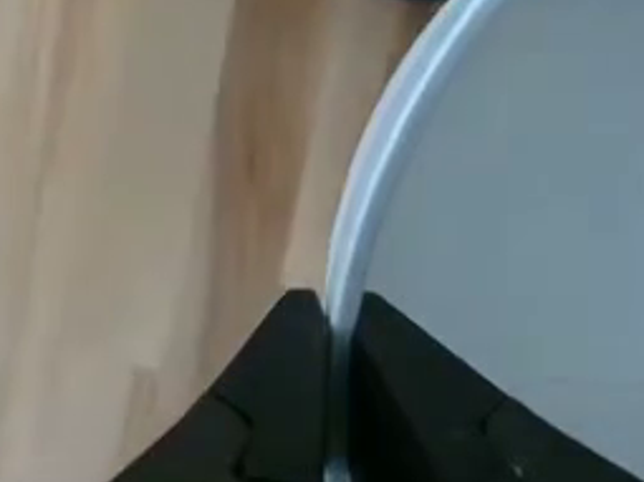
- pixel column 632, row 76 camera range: 5.2 inches
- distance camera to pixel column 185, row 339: 14.5 inches
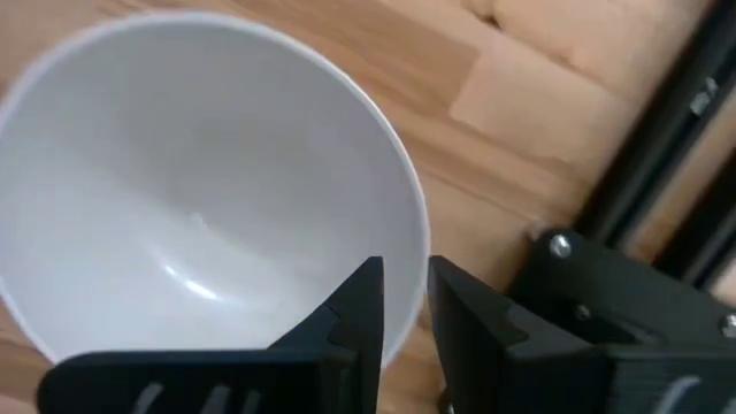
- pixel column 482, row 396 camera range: 2.7 inches
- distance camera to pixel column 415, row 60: 7.3 inches
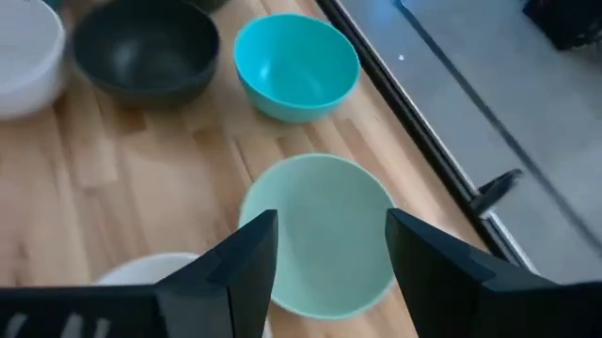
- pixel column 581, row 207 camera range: 61.4 inches
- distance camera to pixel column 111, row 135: 14.0 inches
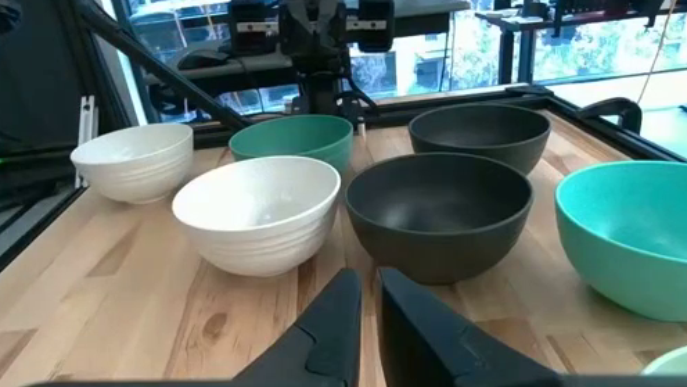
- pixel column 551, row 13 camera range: 91.7 inches
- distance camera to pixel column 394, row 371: 3.4 inches
